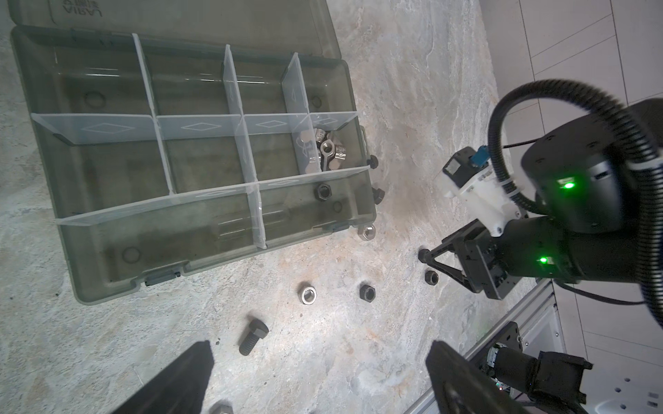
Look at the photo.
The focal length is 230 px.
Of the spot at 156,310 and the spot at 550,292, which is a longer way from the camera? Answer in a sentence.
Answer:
Of the pair the spot at 156,310 and the spot at 550,292, the one farther out is the spot at 550,292.
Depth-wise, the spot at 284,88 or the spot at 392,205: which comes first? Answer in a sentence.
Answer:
Comparing the spot at 284,88 with the spot at 392,205, the nearer to the camera is the spot at 284,88.
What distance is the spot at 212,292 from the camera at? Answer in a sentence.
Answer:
The camera is separated from the spot at 212,292 by 25.8 centimeters.
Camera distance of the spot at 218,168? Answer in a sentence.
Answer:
Along the camera's viewing axis, the spot at 218,168 is 26.7 centimeters out.
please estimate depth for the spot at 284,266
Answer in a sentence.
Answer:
In camera coordinates, the spot at 284,266 has a depth of 29.6 centimeters.
